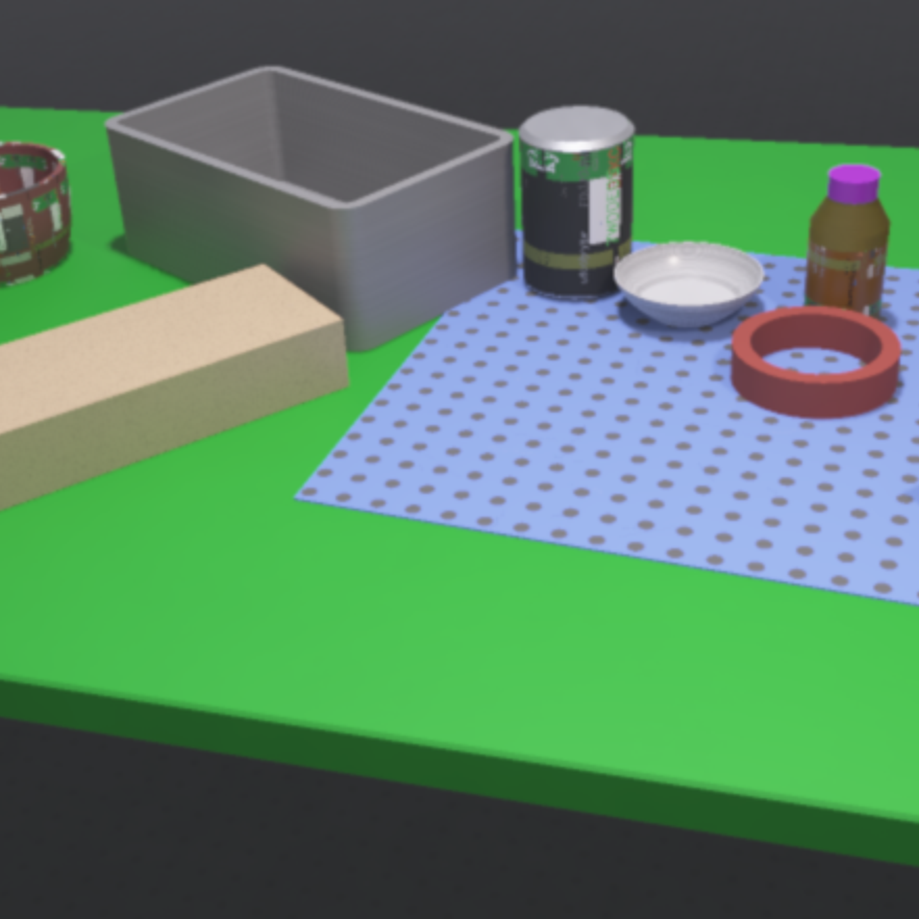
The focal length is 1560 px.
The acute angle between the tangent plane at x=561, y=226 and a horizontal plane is 90 degrees.
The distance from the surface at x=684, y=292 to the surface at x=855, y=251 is 12.4 cm.
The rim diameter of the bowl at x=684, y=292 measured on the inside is 9.2 cm.
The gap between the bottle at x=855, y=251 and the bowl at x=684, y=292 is 2.6 cm.
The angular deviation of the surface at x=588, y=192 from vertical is 0 degrees.
